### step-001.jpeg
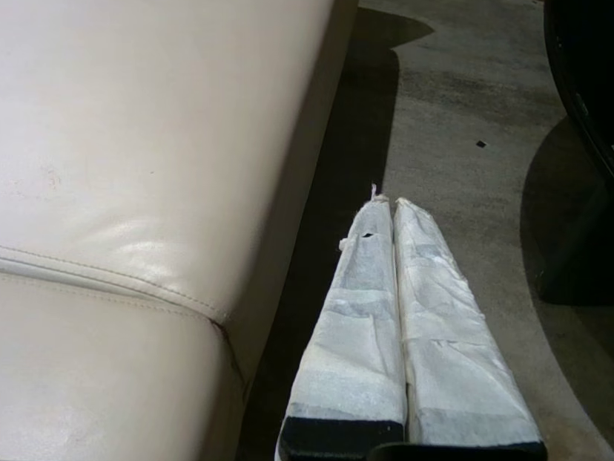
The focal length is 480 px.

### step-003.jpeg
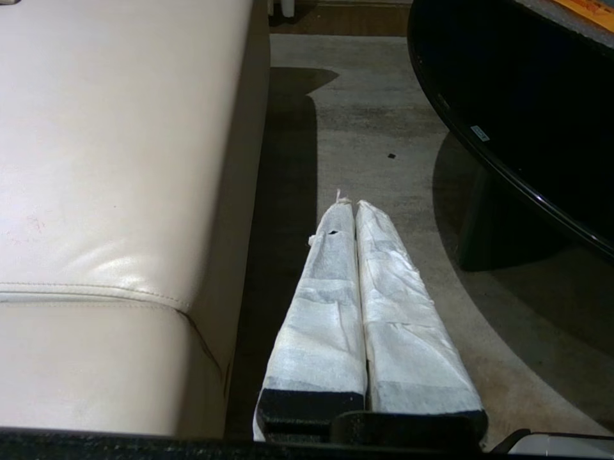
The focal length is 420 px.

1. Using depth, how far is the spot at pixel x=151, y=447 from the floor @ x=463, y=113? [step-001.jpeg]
0.962 m.
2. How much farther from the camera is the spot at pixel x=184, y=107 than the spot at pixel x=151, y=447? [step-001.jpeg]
0.129 m.
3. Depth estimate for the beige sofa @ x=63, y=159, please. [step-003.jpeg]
0.427 m.
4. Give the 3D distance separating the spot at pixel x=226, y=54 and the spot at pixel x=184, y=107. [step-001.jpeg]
0.072 m.
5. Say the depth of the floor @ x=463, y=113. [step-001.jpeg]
1.043 m.
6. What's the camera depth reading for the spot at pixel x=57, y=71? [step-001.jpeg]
0.415 m.
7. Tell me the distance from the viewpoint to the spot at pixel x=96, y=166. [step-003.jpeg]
0.422 m.
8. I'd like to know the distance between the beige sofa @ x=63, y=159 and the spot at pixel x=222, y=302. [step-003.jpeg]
0.221 m.
